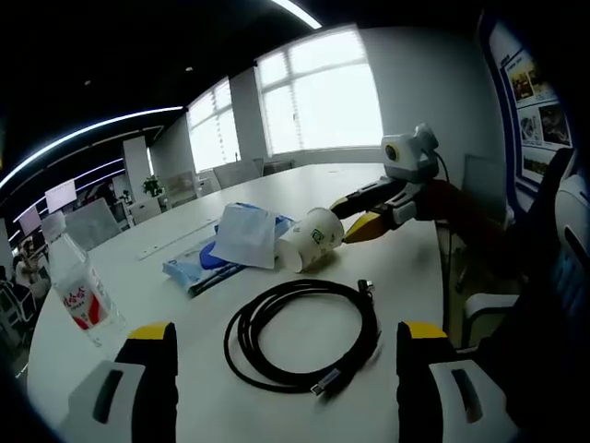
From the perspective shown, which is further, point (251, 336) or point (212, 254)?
point (212, 254)

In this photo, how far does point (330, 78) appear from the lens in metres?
1.866

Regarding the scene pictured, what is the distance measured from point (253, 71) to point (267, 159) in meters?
1.628

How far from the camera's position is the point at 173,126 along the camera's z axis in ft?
13.802

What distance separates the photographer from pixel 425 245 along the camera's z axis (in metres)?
0.268

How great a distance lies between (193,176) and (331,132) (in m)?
2.111

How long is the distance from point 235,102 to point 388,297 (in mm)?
3788

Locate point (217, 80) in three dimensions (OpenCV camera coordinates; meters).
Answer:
(-1.574, -3.177, 2.905)

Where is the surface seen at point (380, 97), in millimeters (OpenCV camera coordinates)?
(985, -1519, 1622)

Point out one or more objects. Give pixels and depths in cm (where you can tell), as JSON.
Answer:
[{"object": "table", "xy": [184, 368], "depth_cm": 13.2}, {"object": "coiled black cable", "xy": [304, 337]}, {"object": "water bottle", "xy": [78, 295]}, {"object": "cup", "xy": [313, 240], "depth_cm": 24.9}, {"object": "windows", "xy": [323, 92]}, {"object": "blue tissue pack", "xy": [190, 268], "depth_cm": 28.8}]

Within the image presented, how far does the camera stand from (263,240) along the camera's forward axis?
0.279 m

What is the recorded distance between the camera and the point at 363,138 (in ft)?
6.592

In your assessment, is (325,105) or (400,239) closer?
(400,239)

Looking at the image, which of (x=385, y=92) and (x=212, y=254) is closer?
(x=212, y=254)

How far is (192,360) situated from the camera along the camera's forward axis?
5.63 inches

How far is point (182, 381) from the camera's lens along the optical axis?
0.118 metres

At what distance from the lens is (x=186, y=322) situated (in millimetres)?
192

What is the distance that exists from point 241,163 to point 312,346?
77.51 inches
